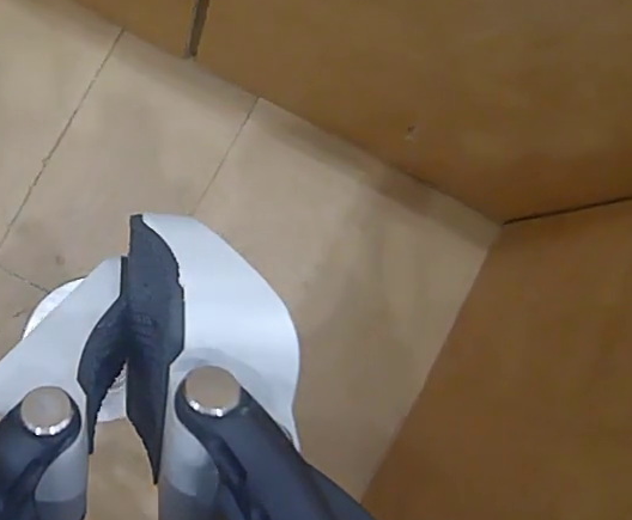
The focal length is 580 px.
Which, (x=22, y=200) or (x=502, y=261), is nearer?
(x=22, y=200)

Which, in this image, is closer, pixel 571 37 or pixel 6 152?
pixel 571 37

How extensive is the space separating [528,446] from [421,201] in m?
0.108

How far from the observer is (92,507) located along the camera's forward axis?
209mm

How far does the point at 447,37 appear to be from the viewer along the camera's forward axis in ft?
0.530

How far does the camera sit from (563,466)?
0.167 meters

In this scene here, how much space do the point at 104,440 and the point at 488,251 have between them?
0.175 meters

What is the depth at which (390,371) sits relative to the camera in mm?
250

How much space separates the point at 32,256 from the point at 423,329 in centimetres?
16.2

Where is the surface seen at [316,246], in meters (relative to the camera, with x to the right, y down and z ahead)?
(-0.002, -0.004, 0.243)

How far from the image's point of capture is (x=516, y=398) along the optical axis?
198mm

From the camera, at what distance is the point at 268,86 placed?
223mm

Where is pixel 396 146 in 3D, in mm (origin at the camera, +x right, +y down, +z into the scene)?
(28, -41, 233)

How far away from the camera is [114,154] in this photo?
0.721ft

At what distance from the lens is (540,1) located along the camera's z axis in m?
0.140

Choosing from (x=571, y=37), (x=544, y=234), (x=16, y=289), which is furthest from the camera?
(x=544, y=234)

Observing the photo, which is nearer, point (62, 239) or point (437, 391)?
point (62, 239)

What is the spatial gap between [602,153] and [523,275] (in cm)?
6.0

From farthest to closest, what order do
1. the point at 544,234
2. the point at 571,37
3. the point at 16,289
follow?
the point at 544,234, the point at 16,289, the point at 571,37

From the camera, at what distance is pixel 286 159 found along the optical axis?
0.241 meters

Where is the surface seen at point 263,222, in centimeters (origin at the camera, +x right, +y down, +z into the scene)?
(-2.3, -1.3, 23.7)

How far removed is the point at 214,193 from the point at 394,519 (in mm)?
137

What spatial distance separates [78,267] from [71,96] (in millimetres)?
70
